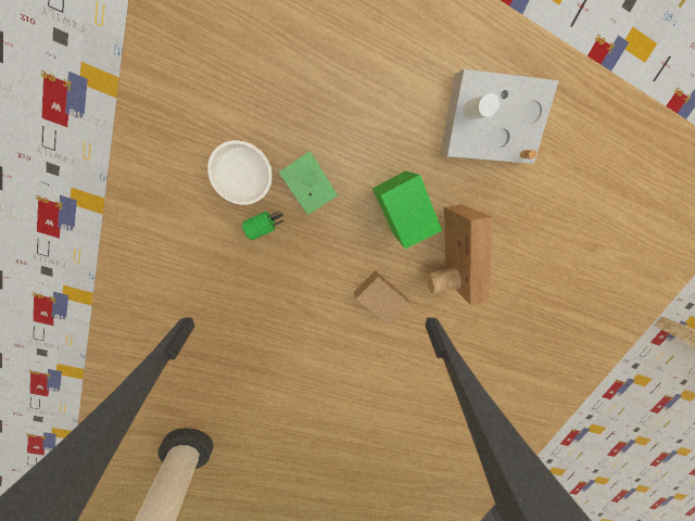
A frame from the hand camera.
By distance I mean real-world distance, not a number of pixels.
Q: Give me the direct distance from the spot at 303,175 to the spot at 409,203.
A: around 14.2 centimetres
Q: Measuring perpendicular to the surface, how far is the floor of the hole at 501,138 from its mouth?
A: around 0.6 centimetres
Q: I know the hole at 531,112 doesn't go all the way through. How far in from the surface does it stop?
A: around 0.4 centimetres
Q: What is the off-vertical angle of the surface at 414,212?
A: around 90°
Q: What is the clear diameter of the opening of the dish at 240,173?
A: around 6.8 centimetres
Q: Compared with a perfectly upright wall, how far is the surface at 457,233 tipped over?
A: around 0°
